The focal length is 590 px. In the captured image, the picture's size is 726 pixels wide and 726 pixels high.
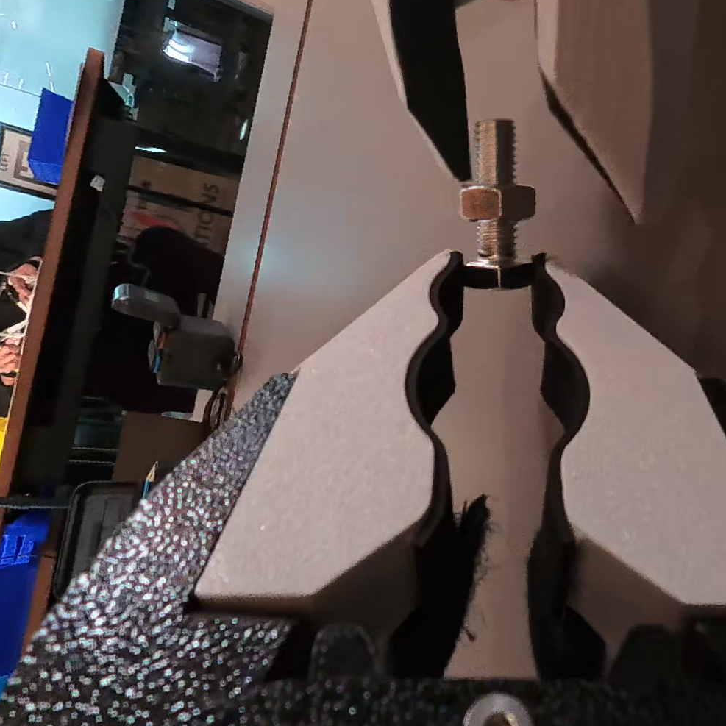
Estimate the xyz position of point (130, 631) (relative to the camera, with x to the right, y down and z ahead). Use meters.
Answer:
(-0.022, 0.027, 0.069)

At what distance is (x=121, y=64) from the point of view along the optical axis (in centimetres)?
370.7

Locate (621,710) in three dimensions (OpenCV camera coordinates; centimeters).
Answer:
(2.3, 3.0, 5.0)

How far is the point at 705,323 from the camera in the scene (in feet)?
0.346

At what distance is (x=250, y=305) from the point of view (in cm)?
51.0

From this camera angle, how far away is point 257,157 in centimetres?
59.0

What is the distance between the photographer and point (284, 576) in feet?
0.233

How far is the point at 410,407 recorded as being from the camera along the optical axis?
0.090 m

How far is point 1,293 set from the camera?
183.9cm

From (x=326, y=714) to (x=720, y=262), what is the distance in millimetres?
101

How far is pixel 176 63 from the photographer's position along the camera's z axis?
150.10 inches

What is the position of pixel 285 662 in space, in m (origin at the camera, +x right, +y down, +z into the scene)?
(-0.007, 0.030, 0.066)

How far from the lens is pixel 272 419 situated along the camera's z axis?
0.302 ft
